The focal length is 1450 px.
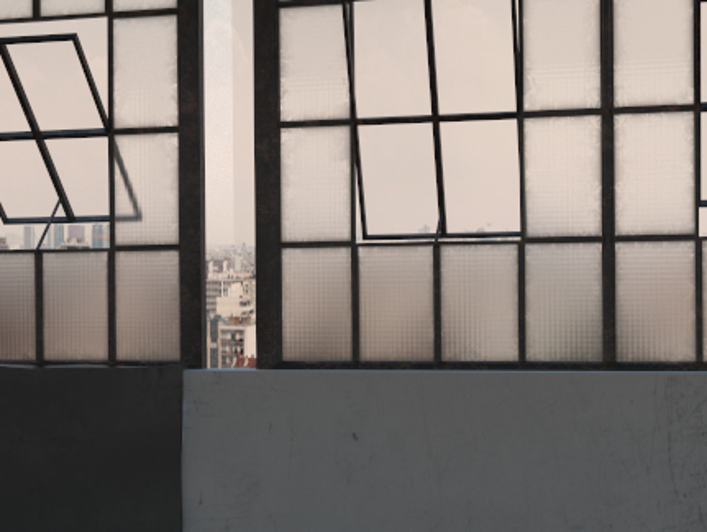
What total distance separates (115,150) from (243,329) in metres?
28.2

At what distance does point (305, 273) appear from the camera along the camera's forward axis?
5431 mm

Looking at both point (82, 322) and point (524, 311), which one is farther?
point (82, 322)

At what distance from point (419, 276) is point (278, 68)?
0.95 metres

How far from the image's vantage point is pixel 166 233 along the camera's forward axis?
5.55m

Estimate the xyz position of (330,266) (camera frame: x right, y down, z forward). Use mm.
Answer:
(-87, 4, 5409)

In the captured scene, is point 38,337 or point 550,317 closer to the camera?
point 550,317

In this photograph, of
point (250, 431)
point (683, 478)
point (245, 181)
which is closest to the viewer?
point (683, 478)

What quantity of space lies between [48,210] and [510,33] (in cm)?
207

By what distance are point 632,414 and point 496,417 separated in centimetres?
47

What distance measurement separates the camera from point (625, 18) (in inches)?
204

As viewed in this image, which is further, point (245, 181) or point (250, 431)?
point (245, 181)

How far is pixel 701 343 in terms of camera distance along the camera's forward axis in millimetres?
5091

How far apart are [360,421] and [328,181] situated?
0.90m

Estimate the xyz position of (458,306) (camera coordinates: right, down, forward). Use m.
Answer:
(0.38, 0.15, 5.30)

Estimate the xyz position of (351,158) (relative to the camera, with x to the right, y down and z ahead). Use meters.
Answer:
(-0.01, -0.40, 5.38)

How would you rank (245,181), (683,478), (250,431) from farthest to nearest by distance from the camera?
(245,181), (250,431), (683,478)

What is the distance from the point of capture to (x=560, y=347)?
521 cm

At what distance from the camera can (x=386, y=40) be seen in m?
5.27

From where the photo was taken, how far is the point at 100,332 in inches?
221

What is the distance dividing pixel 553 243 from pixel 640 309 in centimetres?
38

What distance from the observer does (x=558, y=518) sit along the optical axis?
5060 millimetres

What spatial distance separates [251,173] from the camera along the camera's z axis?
33724 mm
